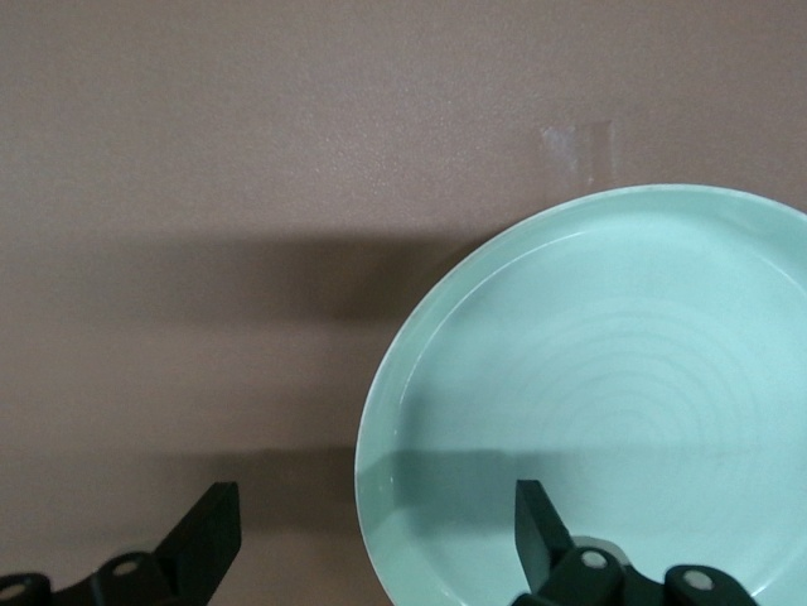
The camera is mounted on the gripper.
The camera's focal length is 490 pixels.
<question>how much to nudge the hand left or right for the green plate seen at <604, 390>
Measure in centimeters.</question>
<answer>7.8 cm right.</answer>
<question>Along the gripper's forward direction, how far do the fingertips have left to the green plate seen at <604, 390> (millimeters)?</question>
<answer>Approx. 7 mm.</answer>
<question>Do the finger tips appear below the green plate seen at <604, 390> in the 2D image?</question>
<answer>Yes.</answer>
